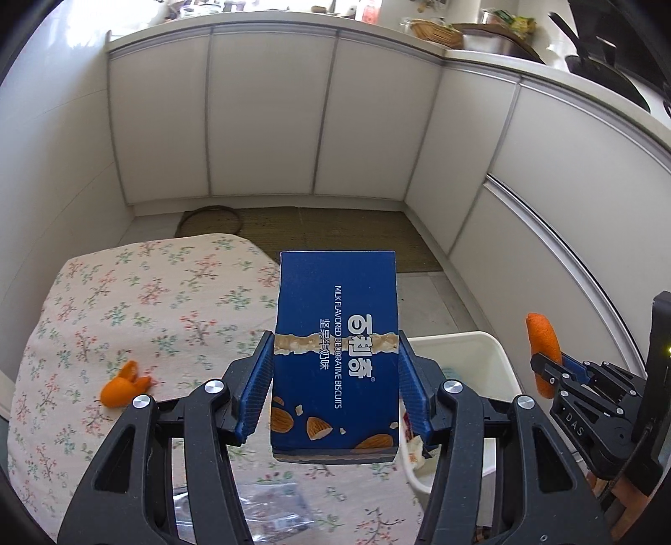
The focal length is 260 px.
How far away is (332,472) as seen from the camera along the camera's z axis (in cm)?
21.4

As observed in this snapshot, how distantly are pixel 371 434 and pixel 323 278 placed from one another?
0.236 ft

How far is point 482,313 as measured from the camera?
26.37 inches

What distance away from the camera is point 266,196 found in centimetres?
96.5

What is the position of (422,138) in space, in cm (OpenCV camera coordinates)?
(34.7, -53.9, 88.1)

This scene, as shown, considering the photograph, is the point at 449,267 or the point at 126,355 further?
the point at 449,267

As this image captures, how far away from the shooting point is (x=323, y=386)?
0.099 meters

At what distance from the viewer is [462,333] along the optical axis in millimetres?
370

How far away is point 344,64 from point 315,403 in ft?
3.001

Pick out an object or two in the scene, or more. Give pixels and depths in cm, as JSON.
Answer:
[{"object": "floral-covered table", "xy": [126, 302], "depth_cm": 30.1}, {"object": "blue biscuit box", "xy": [336, 336], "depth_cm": 10.7}, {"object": "bin", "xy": [499, 361], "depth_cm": 35.2}]

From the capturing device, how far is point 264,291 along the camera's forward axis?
380mm

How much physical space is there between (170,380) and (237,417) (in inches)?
10.58

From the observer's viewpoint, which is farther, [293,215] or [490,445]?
[293,215]

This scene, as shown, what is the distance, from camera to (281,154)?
838 millimetres

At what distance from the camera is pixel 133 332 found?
0.271m

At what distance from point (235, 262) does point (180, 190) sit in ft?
2.204

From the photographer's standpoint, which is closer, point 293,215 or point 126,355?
point 126,355

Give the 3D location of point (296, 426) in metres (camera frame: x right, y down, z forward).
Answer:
(-0.016, 0.063, 0.093)
